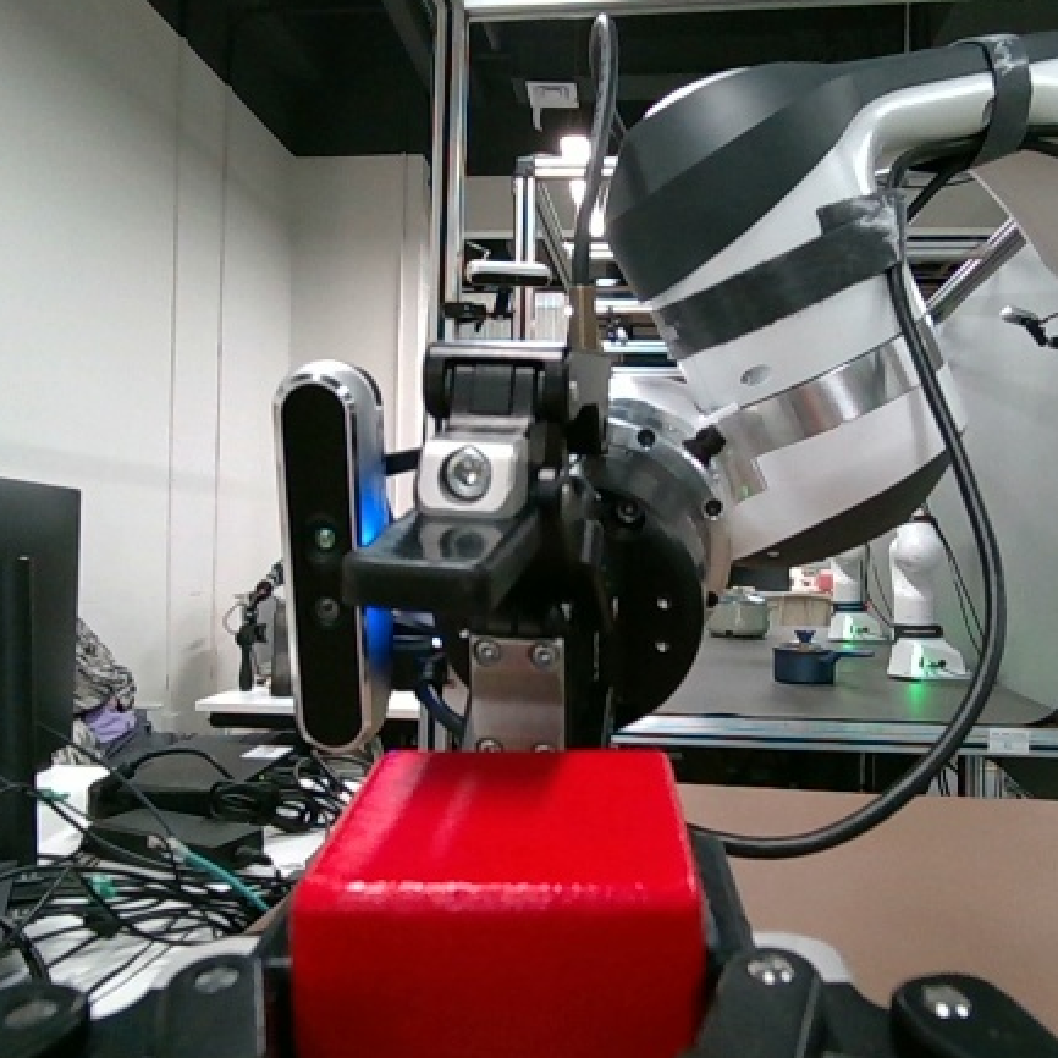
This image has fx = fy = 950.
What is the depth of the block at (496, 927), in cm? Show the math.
Actual size ≈ 4.8 cm
Endpoints: (289, 927), (704, 927)
Size in pixels = 704 - 289 = 415 px
Distance = focal length × actual size / size in pixels = 950 × 4.8 / 415 = 11.0 cm
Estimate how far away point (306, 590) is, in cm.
23.2
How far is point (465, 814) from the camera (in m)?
0.129
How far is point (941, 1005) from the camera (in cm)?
10.6
